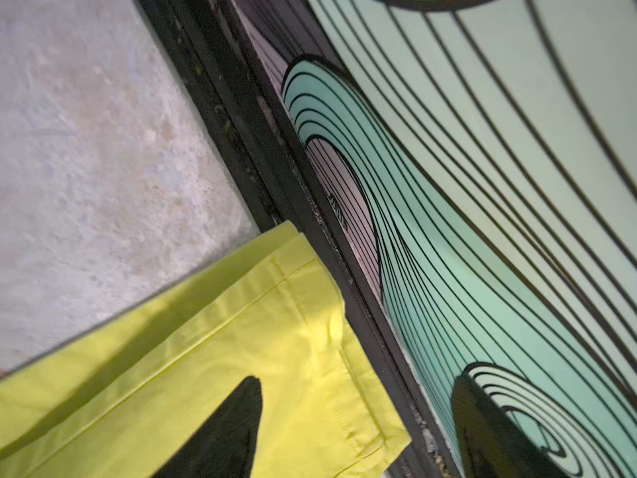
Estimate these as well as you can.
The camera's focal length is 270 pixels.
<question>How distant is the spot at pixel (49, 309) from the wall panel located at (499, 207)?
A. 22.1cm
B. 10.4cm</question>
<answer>A. 22.1cm</answer>
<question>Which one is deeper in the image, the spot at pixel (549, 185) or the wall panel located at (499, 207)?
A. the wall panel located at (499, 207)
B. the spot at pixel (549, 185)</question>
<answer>A. the wall panel located at (499, 207)</answer>
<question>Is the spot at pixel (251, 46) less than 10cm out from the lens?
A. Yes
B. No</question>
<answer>B. No</answer>
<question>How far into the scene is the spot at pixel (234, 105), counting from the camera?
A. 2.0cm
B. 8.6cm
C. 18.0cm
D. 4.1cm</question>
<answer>C. 18.0cm</answer>
